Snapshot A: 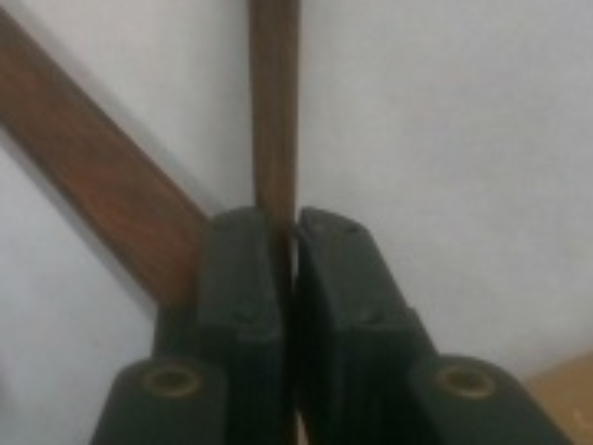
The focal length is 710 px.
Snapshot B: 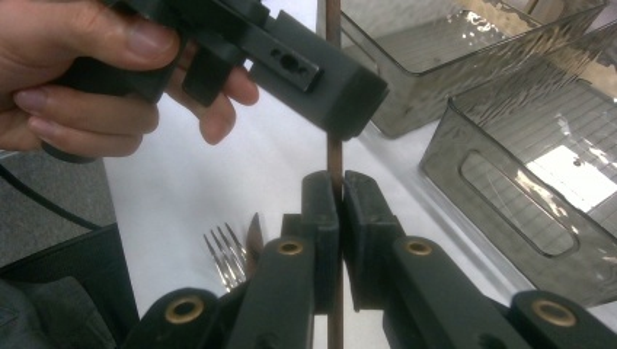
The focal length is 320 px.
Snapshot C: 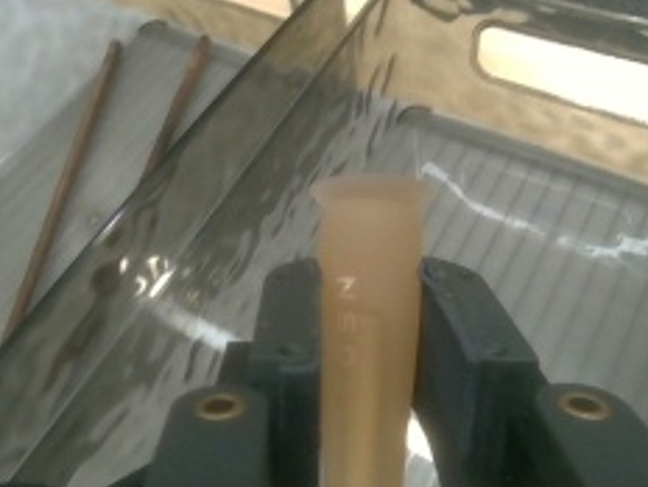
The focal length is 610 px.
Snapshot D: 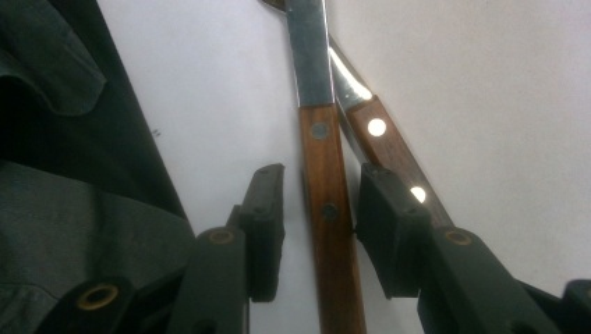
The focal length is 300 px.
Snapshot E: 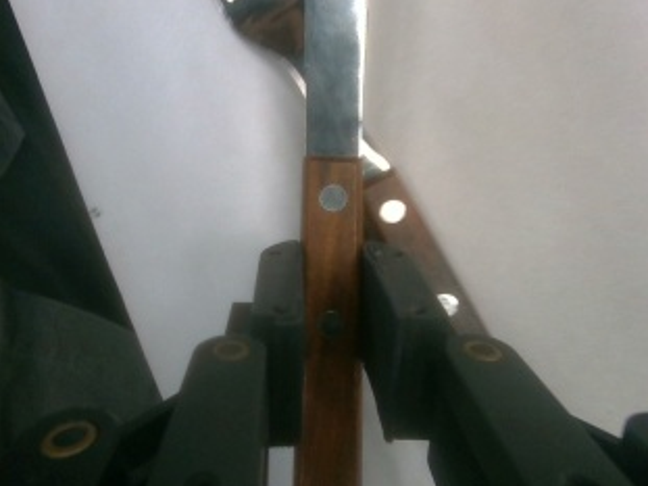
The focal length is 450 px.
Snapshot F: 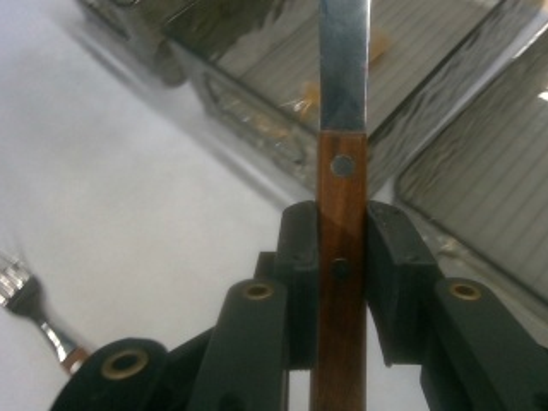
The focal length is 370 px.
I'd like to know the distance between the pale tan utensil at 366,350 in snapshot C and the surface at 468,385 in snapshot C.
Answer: 16mm.
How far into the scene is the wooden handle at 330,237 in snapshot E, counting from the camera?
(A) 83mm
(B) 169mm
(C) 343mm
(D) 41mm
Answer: A
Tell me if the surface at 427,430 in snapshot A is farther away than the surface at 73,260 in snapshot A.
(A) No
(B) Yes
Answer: A
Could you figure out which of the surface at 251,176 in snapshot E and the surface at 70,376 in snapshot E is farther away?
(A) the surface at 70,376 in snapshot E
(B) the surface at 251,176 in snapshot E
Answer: A
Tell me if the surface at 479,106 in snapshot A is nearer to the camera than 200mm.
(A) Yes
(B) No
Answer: A
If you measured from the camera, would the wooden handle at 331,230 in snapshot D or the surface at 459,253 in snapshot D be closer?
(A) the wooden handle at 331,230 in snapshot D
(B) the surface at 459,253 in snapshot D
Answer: B
